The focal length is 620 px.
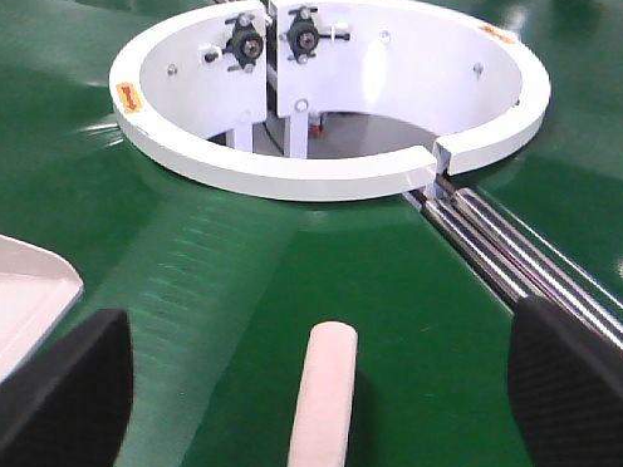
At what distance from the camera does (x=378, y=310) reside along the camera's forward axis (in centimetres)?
59.3

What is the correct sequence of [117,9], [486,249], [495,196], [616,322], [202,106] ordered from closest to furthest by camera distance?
[616,322], [486,249], [495,196], [202,106], [117,9]

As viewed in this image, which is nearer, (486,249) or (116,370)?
(116,370)

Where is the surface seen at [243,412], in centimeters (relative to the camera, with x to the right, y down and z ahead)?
(-5.4, 14.1, 50.4)

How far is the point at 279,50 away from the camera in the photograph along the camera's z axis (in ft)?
3.725

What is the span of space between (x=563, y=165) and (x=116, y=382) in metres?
0.784

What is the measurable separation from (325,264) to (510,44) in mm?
576

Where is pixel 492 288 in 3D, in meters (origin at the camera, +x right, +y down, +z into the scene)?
(0.181, 0.054, 0.624)

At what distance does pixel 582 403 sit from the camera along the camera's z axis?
9.5 centimetres

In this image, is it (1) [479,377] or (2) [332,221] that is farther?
(2) [332,221]

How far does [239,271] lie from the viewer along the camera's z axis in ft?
2.048

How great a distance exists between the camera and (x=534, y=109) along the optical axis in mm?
821

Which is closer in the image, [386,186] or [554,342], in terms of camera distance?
[554,342]

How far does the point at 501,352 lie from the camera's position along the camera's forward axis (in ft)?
1.835

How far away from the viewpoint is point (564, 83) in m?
0.983

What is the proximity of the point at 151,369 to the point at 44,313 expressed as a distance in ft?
0.393

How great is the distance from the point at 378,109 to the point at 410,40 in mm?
140

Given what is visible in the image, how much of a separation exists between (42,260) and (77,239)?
6.3 centimetres

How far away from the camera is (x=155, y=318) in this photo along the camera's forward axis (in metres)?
0.575

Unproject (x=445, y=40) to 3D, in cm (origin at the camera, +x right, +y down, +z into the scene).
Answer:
(23.8, -34.2, 107.9)

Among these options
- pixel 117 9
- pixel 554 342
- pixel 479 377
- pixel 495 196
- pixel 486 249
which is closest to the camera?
pixel 554 342

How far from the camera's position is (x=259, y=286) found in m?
0.609

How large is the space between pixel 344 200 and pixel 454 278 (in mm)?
159
